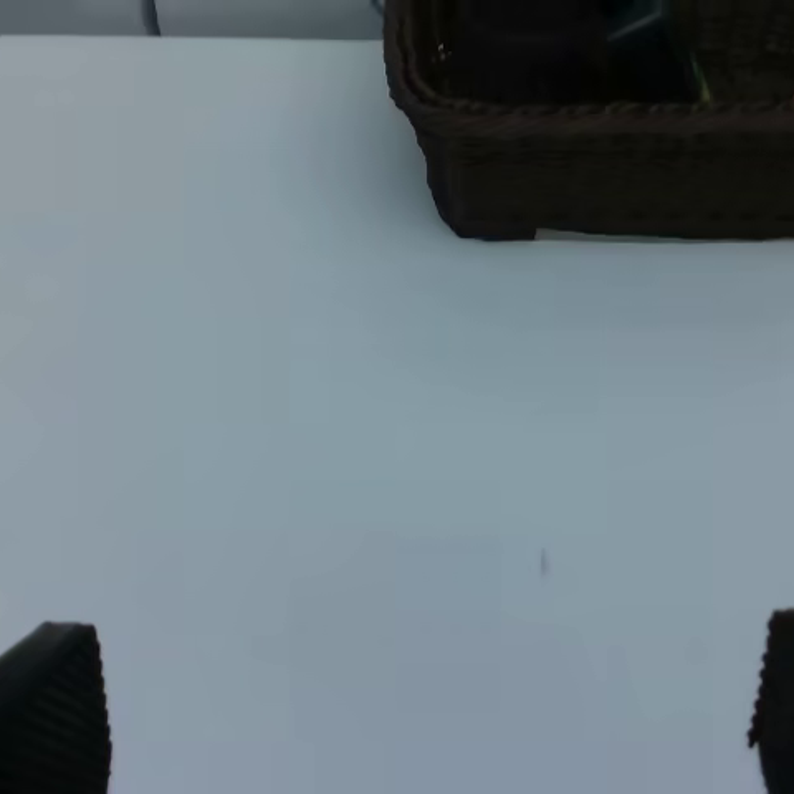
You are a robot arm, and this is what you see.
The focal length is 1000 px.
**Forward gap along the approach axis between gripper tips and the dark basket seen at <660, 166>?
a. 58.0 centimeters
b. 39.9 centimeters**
b. 39.9 centimeters

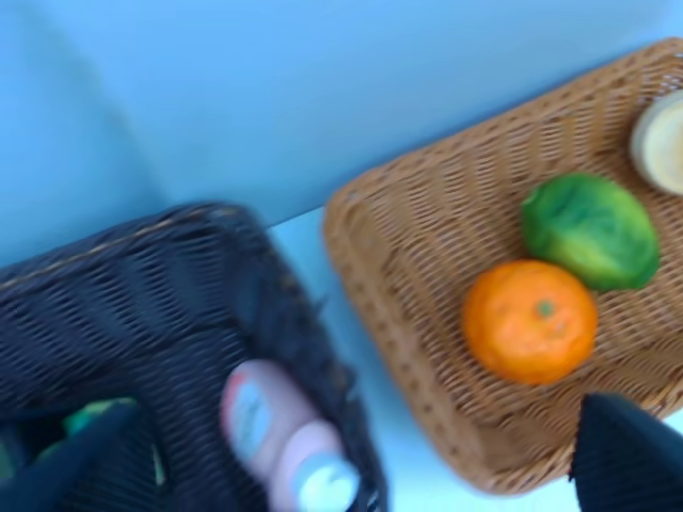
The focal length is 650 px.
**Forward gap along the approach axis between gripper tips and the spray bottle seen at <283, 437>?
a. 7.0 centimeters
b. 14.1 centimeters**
b. 14.1 centimeters

